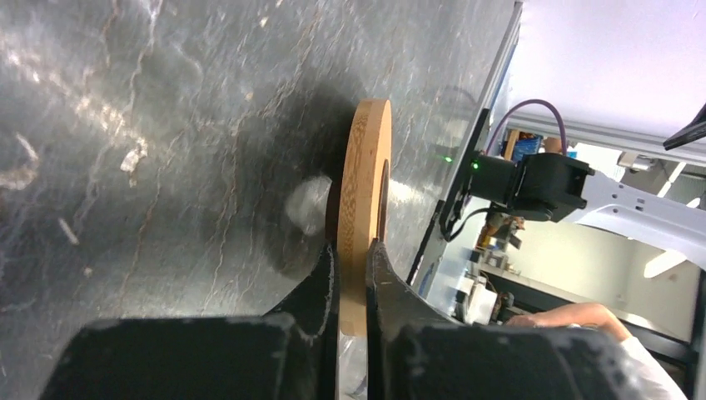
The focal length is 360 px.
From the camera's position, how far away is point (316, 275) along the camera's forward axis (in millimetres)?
102

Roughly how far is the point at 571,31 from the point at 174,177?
2.311 ft

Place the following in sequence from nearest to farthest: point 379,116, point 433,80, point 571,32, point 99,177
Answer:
point 99,177, point 379,116, point 433,80, point 571,32

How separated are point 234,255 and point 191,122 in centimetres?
5.7

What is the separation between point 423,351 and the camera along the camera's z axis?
1.26 inches

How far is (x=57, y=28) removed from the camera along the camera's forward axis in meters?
0.076

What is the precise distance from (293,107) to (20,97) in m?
0.091

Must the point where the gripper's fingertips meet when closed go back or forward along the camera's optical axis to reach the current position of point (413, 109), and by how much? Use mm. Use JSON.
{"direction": "forward", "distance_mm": 131}

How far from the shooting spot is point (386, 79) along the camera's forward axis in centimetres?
22.3

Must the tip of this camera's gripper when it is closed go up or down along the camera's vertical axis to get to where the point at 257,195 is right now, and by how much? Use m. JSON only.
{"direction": "up", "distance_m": 0.021}

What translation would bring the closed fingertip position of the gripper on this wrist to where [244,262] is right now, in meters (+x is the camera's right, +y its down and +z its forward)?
(-0.047, 0.007, 0.002)

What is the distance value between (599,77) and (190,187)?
77.0 centimetres

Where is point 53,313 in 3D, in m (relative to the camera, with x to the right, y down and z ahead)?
(-0.078, 0.029, 0.091)

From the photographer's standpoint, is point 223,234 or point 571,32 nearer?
point 223,234

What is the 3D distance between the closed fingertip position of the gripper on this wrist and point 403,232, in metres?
0.208

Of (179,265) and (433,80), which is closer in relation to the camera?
(179,265)

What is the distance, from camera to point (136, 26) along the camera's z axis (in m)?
0.089

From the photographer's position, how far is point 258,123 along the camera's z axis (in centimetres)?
13.6

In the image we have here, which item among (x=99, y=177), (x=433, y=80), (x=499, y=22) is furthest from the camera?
(x=499, y=22)

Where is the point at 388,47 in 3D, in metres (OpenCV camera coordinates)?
(0.018, -0.091, 0.214)

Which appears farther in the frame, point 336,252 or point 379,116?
point 379,116

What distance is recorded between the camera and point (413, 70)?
257 mm

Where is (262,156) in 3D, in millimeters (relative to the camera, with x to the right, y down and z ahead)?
(-38, -18, 143)

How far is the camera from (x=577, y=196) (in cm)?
44.8

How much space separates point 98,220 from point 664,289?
16.598ft

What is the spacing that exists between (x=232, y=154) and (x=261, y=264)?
0.057 meters

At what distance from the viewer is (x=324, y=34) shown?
0.512ft
